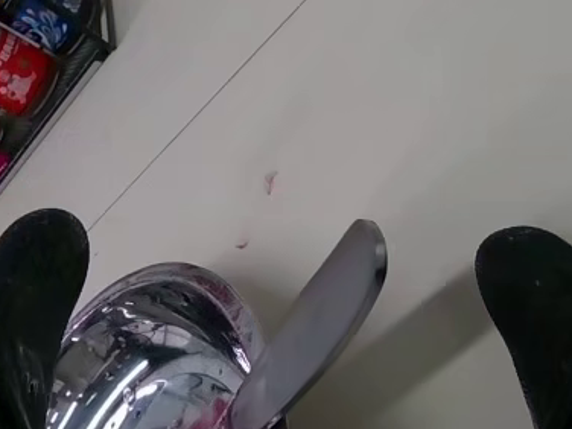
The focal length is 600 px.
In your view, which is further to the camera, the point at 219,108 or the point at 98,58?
the point at 98,58

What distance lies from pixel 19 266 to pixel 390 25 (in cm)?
14.6

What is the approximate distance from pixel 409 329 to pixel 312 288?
0.088ft

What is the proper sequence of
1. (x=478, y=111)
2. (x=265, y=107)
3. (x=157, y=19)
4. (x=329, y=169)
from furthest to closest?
(x=157, y=19) > (x=265, y=107) > (x=329, y=169) > (x=478, y=111)

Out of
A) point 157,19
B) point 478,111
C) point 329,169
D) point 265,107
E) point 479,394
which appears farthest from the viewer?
point 157,19

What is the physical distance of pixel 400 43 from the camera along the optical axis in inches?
7.07

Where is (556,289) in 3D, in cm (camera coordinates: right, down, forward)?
(3.5, 1.0, 8.2)

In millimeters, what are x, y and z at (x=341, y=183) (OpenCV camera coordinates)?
(15, -9, 168)

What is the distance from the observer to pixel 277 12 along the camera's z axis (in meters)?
0.250

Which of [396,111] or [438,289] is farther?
[396,111]

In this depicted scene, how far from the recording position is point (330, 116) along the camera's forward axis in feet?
0.615

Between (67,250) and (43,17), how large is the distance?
428 mm

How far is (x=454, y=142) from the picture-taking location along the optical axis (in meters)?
0.146

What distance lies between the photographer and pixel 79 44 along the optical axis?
0.473 metres

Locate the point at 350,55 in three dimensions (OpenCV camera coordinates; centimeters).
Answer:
(2.1, -5.1, 19.5)

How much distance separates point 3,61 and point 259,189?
34.7cm

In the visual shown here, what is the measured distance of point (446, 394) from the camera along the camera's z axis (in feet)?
0.376

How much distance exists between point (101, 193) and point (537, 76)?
0.220m

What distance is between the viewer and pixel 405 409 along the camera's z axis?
11.9cm

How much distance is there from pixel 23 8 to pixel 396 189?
406 mm

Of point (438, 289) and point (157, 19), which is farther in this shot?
point (157, 19)

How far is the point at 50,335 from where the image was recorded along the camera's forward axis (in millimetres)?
82

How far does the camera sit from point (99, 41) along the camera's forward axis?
1.318 feet
